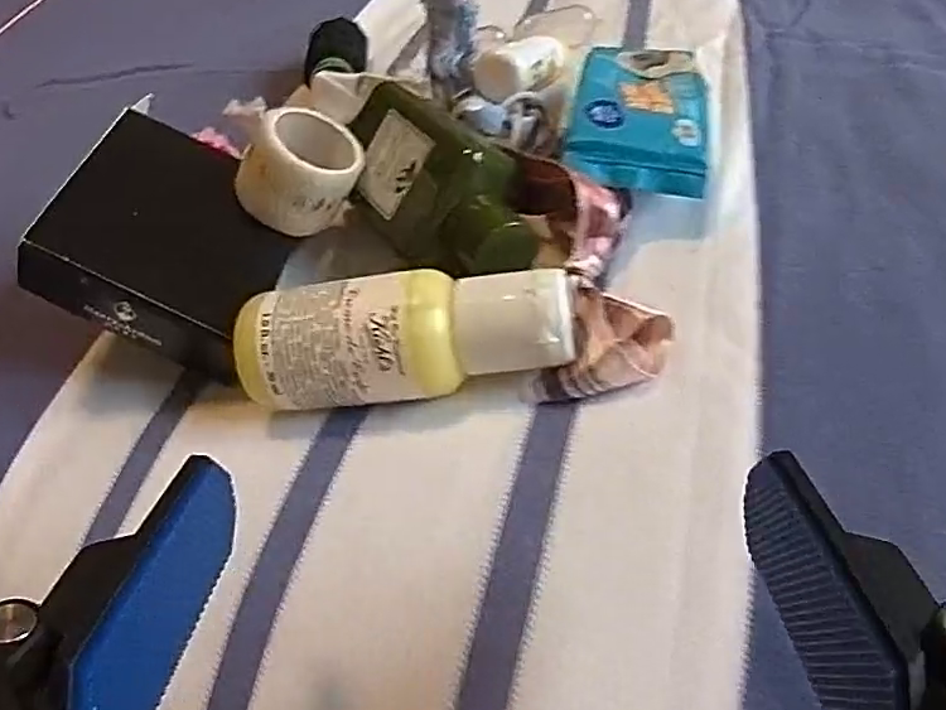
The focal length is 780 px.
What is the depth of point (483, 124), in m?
0.25
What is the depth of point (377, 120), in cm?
24.1
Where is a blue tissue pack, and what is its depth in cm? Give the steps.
Location: (643, 120)
Endpoints: (568, 113), (711, 127)
Apparent span = √((711 − 568)² + (127 − 113)²) = 144 px
Real span ≈ 4.3 cm
Distance from the camera = focal length × real span ÷ apparent span = 780 × 4.3 ÷ 144 = 23.3 cm
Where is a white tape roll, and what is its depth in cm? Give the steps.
Location: (303, 170)
Endpoints: (249, 147), (348, 196)
Apparent span = √((348 − 249)² + (196 − 147)²) = 110 px
Real span ≈ 3.2 cm
Distance from the camera = focal length × real span ÷ apparent span = 780 × 3.2 ÷ 110 = 22.7 cm
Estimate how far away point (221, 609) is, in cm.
15.3
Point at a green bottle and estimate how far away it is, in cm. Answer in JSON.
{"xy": [442, 183], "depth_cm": 21.5}
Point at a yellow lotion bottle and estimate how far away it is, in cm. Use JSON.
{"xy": [404, 337], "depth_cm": 17.4}
